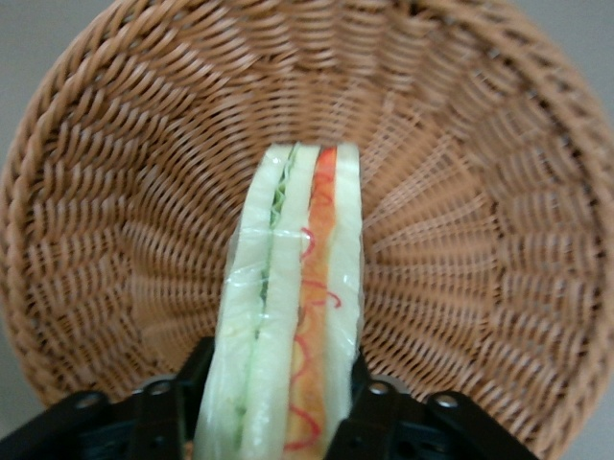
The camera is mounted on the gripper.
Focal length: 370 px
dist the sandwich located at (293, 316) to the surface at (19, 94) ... 215 mm
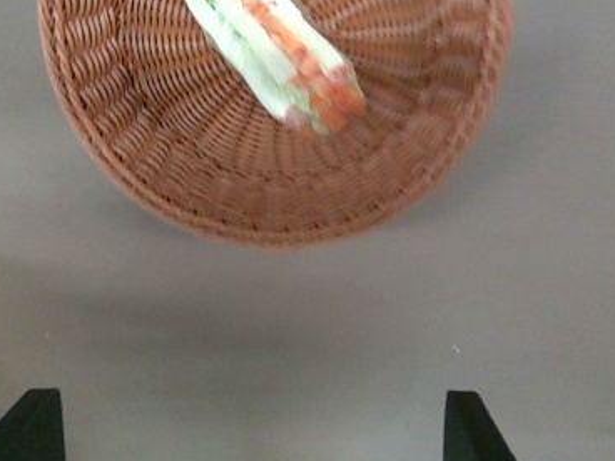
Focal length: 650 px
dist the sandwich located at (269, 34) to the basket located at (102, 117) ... 141 mm
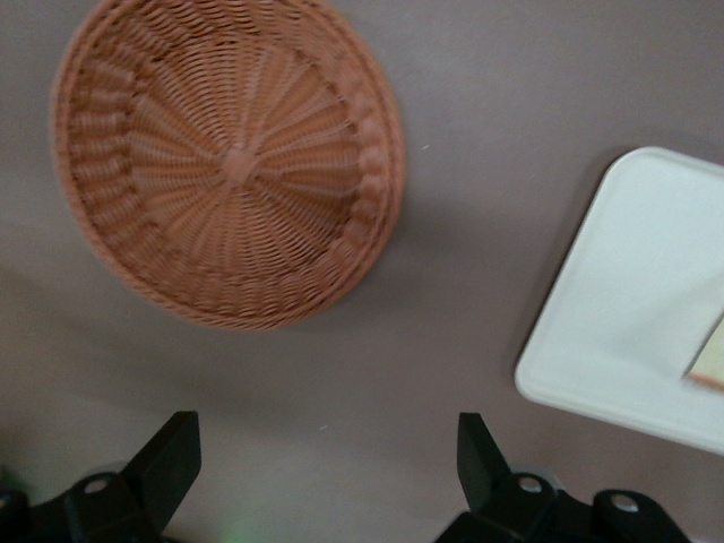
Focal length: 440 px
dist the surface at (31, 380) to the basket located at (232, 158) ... 363 mm
